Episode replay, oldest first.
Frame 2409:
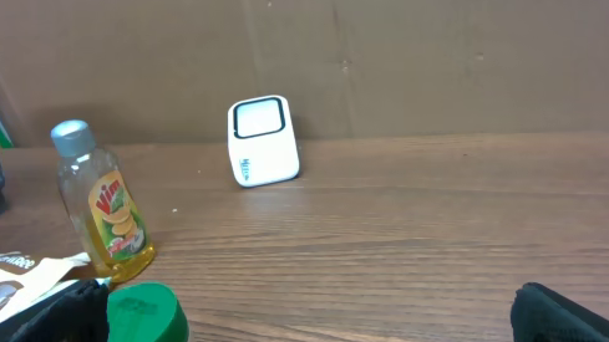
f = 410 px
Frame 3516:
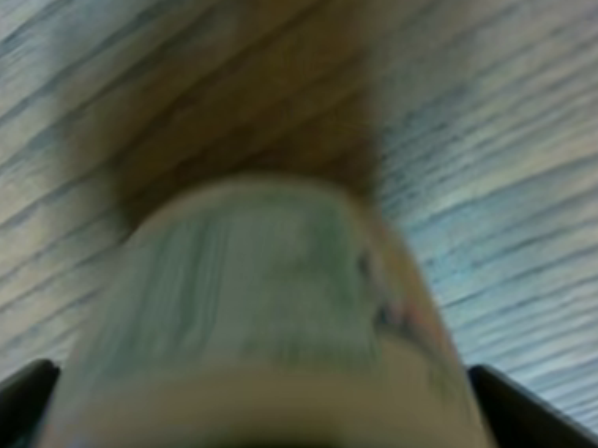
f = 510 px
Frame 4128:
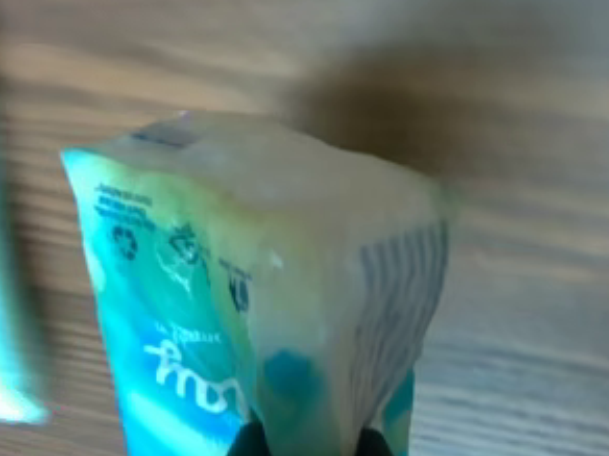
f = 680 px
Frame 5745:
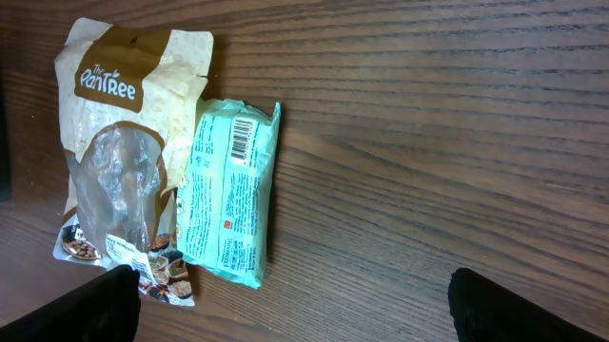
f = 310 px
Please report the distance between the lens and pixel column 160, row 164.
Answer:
around 8.4in
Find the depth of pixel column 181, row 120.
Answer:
around 7.9in
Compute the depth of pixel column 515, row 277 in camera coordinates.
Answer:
around 6.6in
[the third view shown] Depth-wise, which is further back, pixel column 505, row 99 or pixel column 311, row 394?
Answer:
pixel column 505, row 99
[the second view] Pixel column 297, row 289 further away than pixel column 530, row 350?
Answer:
no
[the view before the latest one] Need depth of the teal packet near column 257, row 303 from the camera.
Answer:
around 3.1in
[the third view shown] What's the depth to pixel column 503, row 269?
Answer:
around 6.6in
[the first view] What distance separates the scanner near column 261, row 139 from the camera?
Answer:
around 21.3in
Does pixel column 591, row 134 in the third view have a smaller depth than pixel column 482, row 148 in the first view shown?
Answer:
yes
